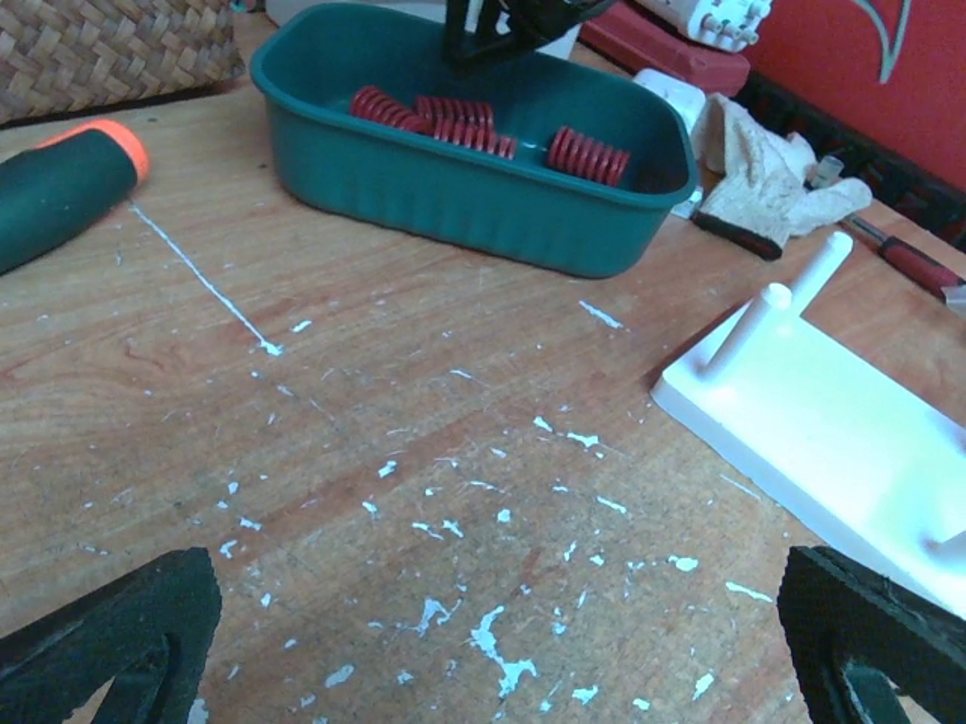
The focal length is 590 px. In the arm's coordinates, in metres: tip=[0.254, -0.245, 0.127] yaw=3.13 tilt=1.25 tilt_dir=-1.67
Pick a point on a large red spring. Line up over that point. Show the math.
Large red spring: at (575, 154)
Spot straight below the gripper: below the picture
Offset right in the picture ≈ 0.072 m
Offset up in the picture ≈ 0.345 m
Picture right, in the arm's axes = (cos(yaw), sin(yaw)) = (cos(3.13), sin(3.13)) = (-1.000, 0.012)
Picture up, in the arm's axes = (-sin(yaw), cos(yaw)) = (-0.012, -1.000)
Move = offset right · picture right + offset up · picture up = 0.072 · (-1.000, 0.012) + 0.345 · (-0.012, -1.000) = (-0.076, -0.344) m
Target = tip + move = (0.254, -0.245) + (-0.076, -0.344) = (0.178, -0.589) m
Distance to move = √((-0.076)² + (-0.344)²) = 0.352 m
Already lined up (within 0.02 m)? 0.352 ≥ 0.02, so no
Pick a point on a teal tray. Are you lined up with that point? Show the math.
Teal tray: at (518, 210)
Spot straight below the gripper: below the picture
Offset right in the picture ≈ 0.025 m
Offset up in the picture ≈ 0.231 m
Picture right, in the arm's axes = (cos(yaw), sin(yaw)) = (cos(3.13), sin(3.13)) = (-1.000, 0.012)
Picture up, in the arm's axes = (-sin(yaw), cos(yaw)) = (-0.012, -1.000)
Move = offset right · picture right + offset up · picture up = 0.025 · (-1.000, 0.012) + 0.231 · (-0.012, -1.000) = (-0.028, -0.231) m
Target = tip + move = (0.254, -0.245) + (-0.028, -0.231) = (0.226, -0.476) m
Distance to move = √((-0.028)² + (-0.231)²) = 0.233 m
Lined up (within 0.02 m)? 0.233 ≥ 0.02, so no
